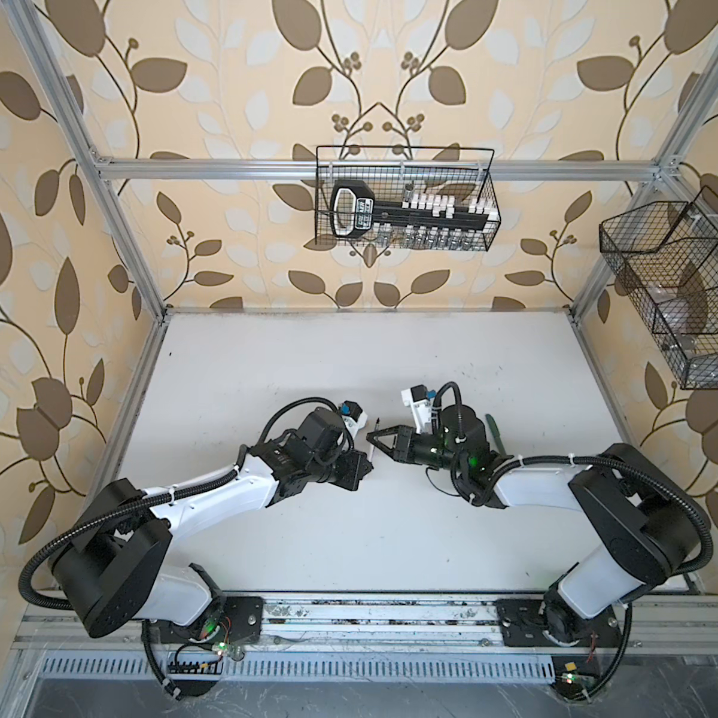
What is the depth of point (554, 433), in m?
0.995
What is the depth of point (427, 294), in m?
1.218
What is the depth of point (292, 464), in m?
0.641
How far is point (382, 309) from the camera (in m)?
1.254
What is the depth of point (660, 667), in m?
0.709
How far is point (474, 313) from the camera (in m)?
1.223
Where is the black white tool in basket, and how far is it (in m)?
(354, 209), 0.847 m
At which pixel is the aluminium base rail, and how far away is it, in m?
(308, 639), 0.738 m
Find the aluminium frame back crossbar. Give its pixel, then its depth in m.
(100, 167), 0.923 m
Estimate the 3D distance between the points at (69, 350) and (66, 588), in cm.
56.1
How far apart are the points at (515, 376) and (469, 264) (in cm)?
30.6
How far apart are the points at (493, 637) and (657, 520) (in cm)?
40.4
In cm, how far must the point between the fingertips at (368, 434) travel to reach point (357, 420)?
9.2
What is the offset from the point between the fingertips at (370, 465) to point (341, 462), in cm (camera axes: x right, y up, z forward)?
-5.4, 3.1, -10.0
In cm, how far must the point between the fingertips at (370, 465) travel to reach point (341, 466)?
11.9
